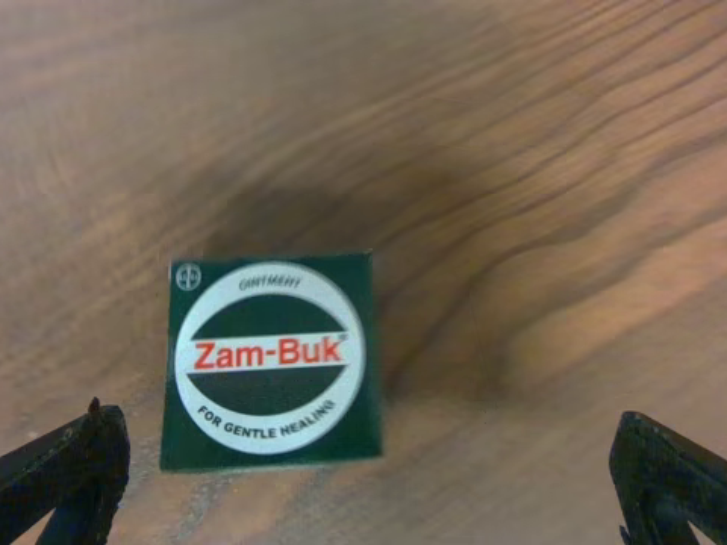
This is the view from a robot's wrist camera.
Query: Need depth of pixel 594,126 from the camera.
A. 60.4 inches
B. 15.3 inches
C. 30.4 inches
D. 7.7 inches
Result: D
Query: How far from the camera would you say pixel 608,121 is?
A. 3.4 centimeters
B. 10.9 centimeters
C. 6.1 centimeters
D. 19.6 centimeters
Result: D
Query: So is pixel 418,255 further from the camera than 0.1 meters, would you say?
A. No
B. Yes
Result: B
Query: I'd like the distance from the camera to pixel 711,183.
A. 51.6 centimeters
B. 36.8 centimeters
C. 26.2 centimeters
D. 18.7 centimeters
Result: D
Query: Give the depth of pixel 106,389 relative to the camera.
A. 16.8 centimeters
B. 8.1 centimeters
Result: A
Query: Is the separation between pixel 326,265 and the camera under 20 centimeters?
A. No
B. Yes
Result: B
